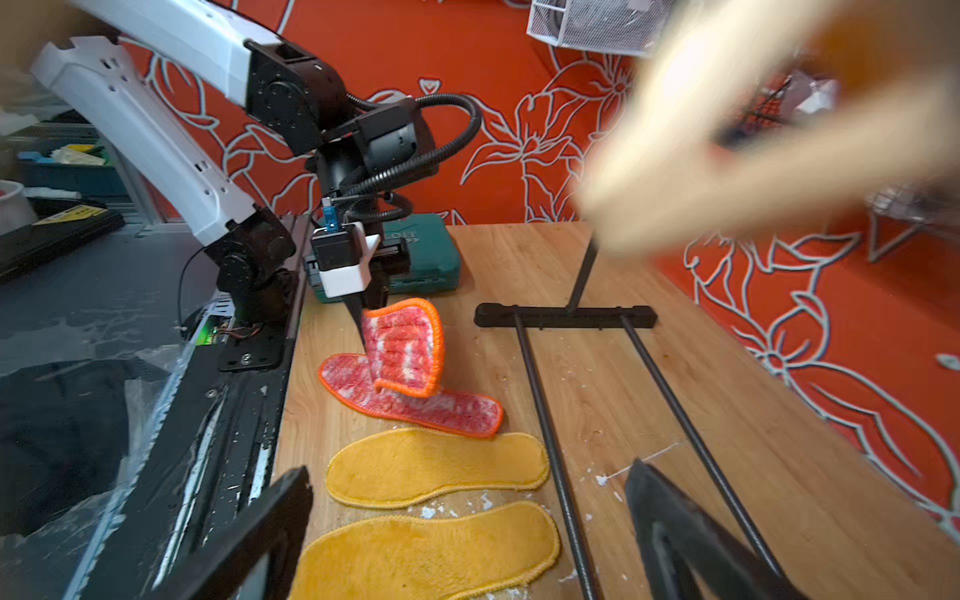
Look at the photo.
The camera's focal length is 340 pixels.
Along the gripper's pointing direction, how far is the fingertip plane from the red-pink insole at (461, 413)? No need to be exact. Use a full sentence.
The red-pink insole at (461, 413) lies ahead of the gripper tips, along the gripper axis, by 24 cm.

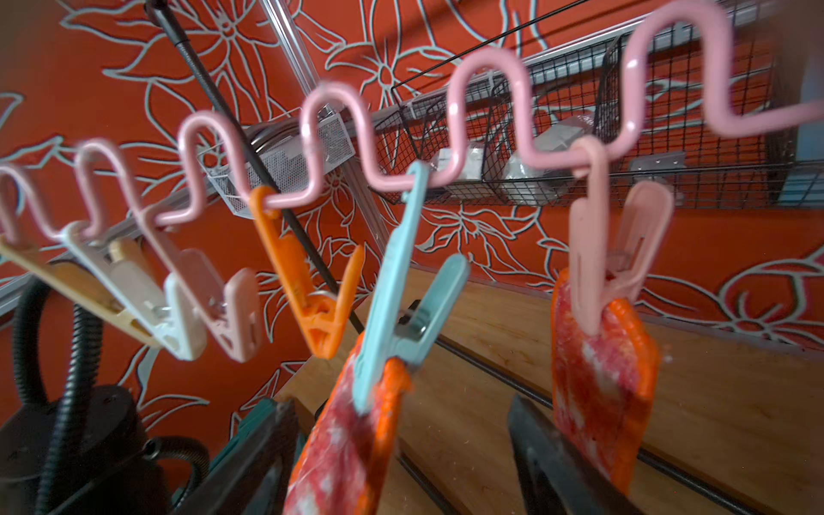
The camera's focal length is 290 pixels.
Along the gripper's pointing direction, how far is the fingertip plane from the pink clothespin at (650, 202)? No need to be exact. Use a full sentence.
The pink clothespin at (650, 202) lies ahead of the gripper tips, along the gripper axis, by 6 cm.

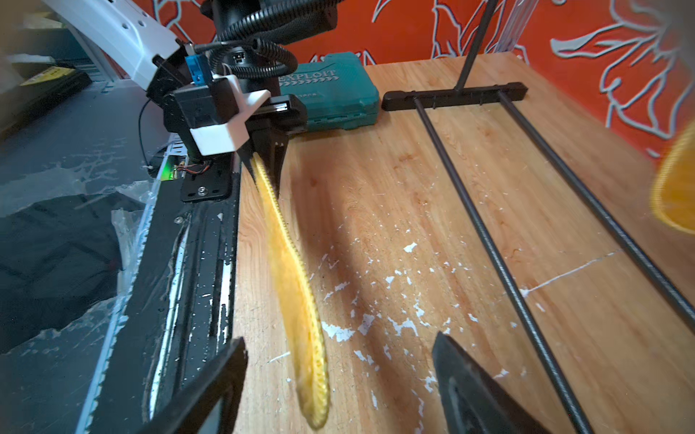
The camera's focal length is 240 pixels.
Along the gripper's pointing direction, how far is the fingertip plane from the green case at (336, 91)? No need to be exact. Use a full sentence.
The green case at (336, 91) lies ahead of the gripper tips, along the gripper axis, by 43 cm.

